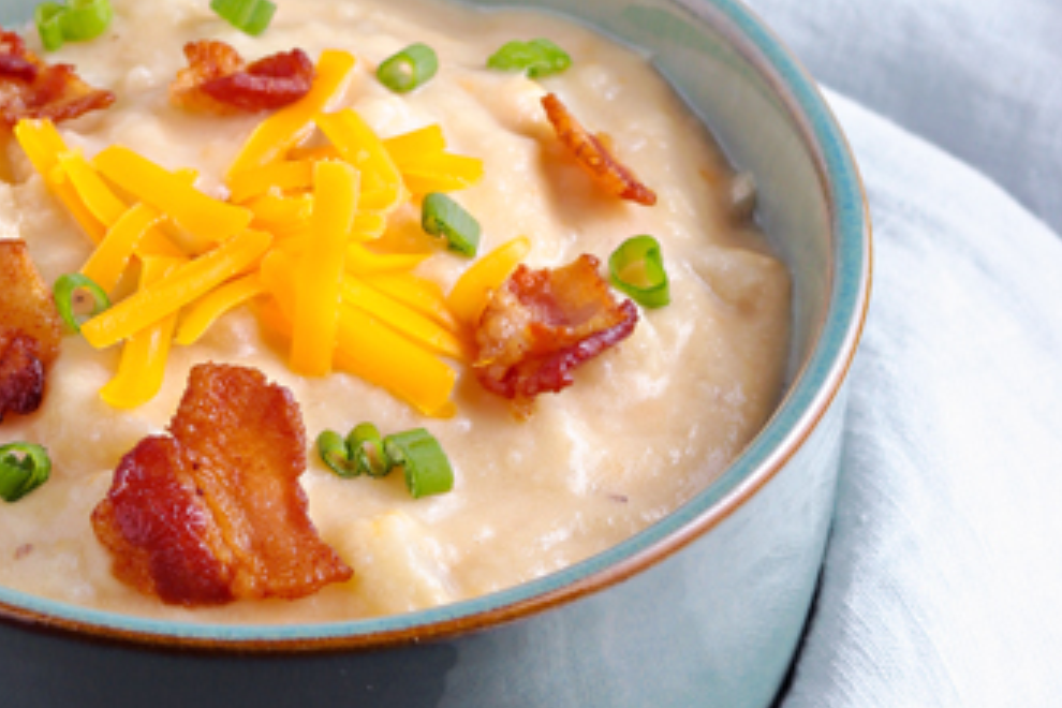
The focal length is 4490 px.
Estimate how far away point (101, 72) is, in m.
0.503
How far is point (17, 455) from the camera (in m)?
0.446
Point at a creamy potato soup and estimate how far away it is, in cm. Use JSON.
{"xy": [252, 300], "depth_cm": 46.2}
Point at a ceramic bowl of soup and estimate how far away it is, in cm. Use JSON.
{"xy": [178, 587], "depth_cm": 43.1}
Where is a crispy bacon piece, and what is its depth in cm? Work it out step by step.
Pixel: (220, 500)
Edges: (194, 603), (249, 365)
Size in pixels = sqrt((249 - 194)^2 + (603 - 365)^2) = 244 px
Actual size: about 2.4 cm
Depth = focal length * actual size / size in pixels = 4490 * 2.4 / 244 = 44.2 cm
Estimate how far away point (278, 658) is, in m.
0.407
